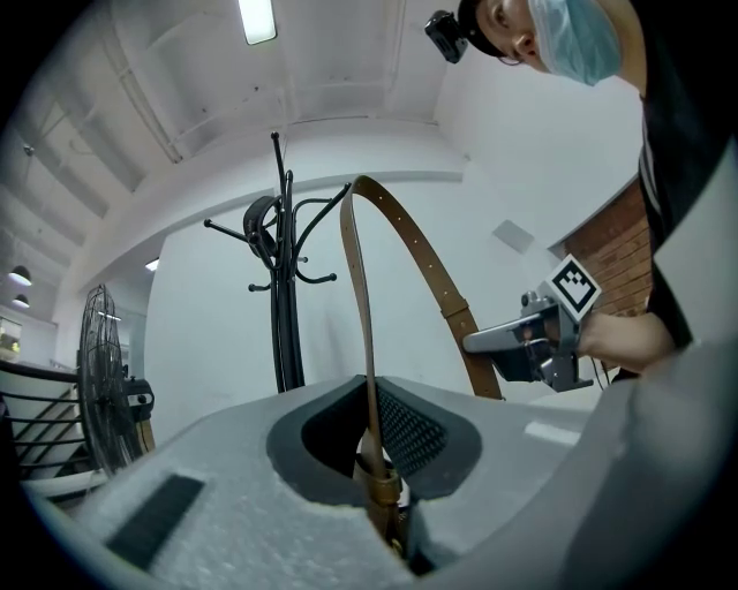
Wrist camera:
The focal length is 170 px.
is pixel (x=405, y=354) behind pixel (x=328, y=246) depth-wise
Answer yes or no.

no

How far back from the lens is the rack located at (x=281, y=287), in inches?

Approximately 13.5 in.

distance camera pixel (x=268, y=337)
Use inches.

About 26.7 in.

depth check: pixel (x=253, y=194) vs pixel (x=266, y=282), which is farther

The farther one is pixel (x=253, y=194).

Which is farther away in this picture, pixel (x=415, y=358) or pixel (x=487, y=188)?

It's pixel (x=487, y=188).

